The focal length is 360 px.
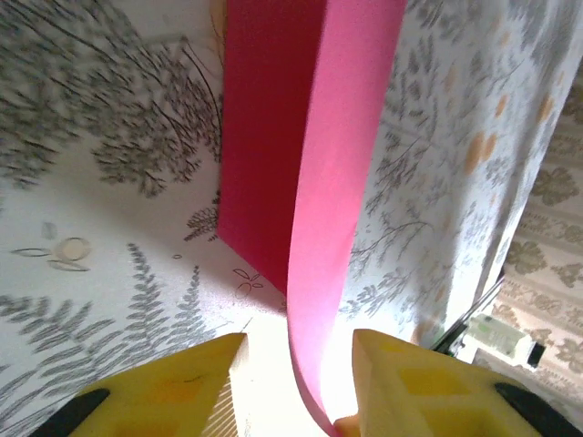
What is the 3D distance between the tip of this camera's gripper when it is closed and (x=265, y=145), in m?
0.064

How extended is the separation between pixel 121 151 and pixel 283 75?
0.052 m

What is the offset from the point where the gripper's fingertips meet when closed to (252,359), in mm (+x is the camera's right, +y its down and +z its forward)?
(-23, 37, 86)

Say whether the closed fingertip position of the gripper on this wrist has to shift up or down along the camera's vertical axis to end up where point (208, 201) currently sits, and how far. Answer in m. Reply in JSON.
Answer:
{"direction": "up", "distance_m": 0.041}

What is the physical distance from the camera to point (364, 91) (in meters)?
0.135

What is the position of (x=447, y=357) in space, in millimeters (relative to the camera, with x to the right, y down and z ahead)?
(32, 29, 73)

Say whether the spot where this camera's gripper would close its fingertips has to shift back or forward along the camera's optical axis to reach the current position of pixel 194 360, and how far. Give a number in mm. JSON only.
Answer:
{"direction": "back", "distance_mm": 18}

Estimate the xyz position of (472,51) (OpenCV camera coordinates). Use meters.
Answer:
(0.122, -0.115, 0.240)

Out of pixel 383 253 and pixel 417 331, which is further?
pixel 417 331

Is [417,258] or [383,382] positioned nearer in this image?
[383,382]

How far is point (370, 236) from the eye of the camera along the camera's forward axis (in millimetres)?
226

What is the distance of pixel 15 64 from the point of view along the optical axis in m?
0.077

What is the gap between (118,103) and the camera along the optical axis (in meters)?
0.095

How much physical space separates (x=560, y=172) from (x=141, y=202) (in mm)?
700

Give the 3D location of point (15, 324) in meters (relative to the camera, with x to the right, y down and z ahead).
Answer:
(-0.075, 0.029, 0.095)

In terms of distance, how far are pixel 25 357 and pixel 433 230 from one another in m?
0.288

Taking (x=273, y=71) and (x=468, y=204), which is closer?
(x=273, y=71)

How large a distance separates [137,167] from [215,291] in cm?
6.2

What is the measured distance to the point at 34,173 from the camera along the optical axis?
0.086 meters

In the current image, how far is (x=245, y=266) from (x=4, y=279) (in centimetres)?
8.2

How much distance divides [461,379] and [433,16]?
0.192 metres

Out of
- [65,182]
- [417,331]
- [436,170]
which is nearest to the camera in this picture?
[65,182]

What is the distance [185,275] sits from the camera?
131 mm

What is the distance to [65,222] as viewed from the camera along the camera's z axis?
9.5 centimetres

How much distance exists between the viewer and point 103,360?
0.118 meters

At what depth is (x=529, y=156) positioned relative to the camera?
1.601 feet

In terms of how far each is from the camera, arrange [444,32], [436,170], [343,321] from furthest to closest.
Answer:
[436,170] > [343,321] > [444,32]
